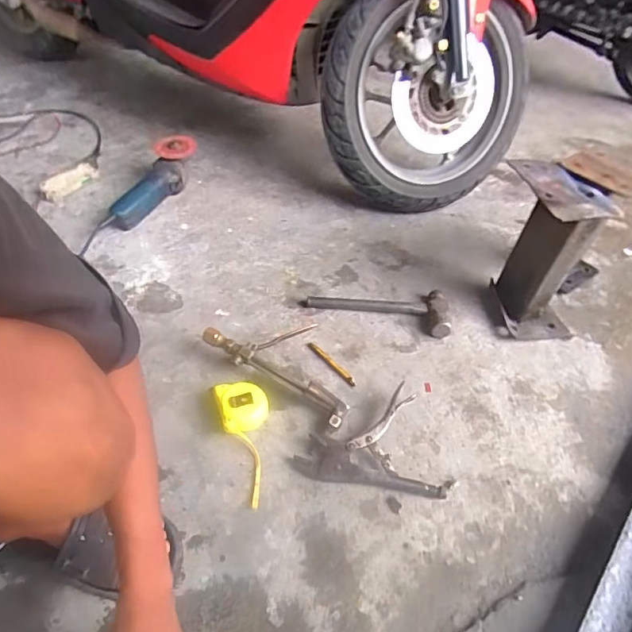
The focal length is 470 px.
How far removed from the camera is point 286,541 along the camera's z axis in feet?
1.93

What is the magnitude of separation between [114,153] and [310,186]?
50.5 cm

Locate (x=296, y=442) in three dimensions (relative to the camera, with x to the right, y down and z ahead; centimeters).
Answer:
(-3.2, 19.6, 69.5)

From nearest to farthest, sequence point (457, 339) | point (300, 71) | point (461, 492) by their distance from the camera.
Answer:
1. point (461, 492)
2. point (457, 339)
3. point (300, 71)

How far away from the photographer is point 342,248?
1036 millimetres

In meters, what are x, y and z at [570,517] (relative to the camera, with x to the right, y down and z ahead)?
(0.352, 0.285, 0.656)

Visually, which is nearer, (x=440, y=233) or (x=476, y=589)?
(x=476, y=589)

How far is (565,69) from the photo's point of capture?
165.7 cm

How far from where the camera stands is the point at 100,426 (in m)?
0.21

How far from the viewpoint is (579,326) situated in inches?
36.59

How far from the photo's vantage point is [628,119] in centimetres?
158.3

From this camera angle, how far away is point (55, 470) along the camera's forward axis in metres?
0.19

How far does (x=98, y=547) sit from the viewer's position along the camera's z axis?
49.3cm

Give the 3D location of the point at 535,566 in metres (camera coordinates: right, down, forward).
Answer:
(0.283, 0.329, 0.601)

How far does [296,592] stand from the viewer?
0.54 m

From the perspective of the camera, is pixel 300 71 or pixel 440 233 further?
pixel 300 71

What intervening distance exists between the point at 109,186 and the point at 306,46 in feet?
1.86

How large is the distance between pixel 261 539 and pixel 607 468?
0.53 m

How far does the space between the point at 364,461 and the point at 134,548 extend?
14.58 inches

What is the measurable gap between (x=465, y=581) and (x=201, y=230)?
0.81 m

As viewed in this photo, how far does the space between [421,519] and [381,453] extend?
0.10 meters

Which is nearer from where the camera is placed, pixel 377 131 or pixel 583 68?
pixel 377 131

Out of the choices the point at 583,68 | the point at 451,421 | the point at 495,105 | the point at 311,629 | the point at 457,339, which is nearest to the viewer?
the point at 311,629
